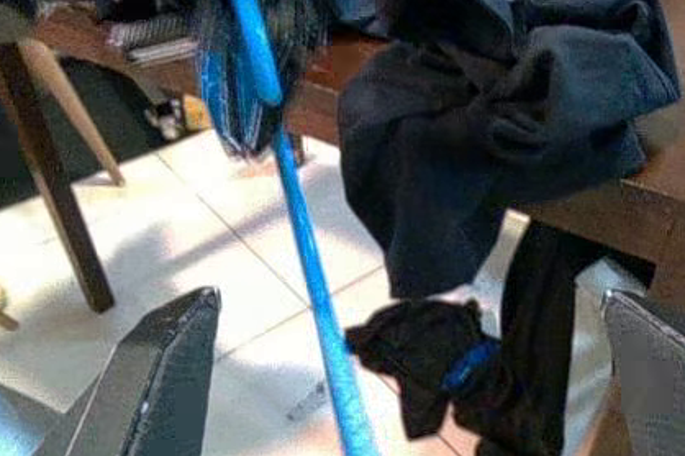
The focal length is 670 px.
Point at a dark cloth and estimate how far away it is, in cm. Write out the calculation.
Position in the image: (502, 102)
Edge pixels: (341, 101), (639, 144)
Apparent size = √((639 − 341)² + (144 − 101)²) = 301 px
Physical size ≈ 21.3 cm
Depth = focal length × physical size / apparent size = 670 × 21.3 / 301 = 47.4 cm
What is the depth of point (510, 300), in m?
0.965
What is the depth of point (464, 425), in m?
1.067
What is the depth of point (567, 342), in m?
0.889
